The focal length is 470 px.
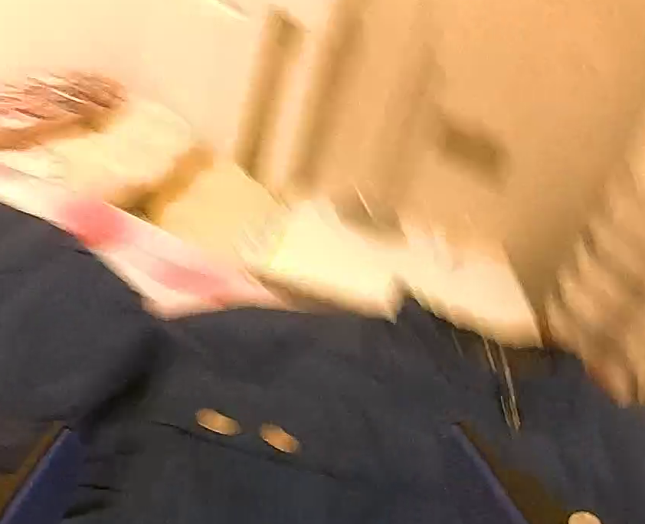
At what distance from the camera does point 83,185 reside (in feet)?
2.124

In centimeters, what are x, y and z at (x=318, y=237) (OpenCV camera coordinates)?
(-0.7, -4.3, 82.3)

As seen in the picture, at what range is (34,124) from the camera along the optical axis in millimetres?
647

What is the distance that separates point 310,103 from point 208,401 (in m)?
0.829

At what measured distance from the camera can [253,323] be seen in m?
0.321

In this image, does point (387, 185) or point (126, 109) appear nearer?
point (126, 109)

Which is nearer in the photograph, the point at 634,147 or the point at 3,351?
the point at 3,351

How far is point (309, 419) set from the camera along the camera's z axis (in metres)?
0.251

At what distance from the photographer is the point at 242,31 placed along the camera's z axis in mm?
868

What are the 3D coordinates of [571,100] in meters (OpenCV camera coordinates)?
(0.556, -0.358, 0.897)

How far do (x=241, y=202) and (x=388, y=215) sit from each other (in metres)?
0.307

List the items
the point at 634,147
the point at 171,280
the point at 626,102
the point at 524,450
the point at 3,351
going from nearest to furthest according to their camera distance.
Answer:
the point at 3,351 < the point at 524,450 < the point at 171,280 < the point at 634,147 < the point at 626,102

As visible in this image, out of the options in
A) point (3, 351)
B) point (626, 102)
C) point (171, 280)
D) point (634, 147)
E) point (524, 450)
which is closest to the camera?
point (3, 351)

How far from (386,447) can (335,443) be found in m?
0.030

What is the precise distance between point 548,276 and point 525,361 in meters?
0.851

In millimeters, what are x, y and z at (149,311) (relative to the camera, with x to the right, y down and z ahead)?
(-103, 29, 268)

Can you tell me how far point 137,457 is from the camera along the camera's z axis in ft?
0.630

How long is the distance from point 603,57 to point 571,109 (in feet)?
0.483

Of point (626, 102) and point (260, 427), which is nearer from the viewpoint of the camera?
point (260, 427)

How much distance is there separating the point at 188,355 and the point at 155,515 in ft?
0.375

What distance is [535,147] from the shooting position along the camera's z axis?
0.963 meters

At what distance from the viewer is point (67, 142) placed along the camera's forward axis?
0.699 metres

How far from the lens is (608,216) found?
76.8 centimetres
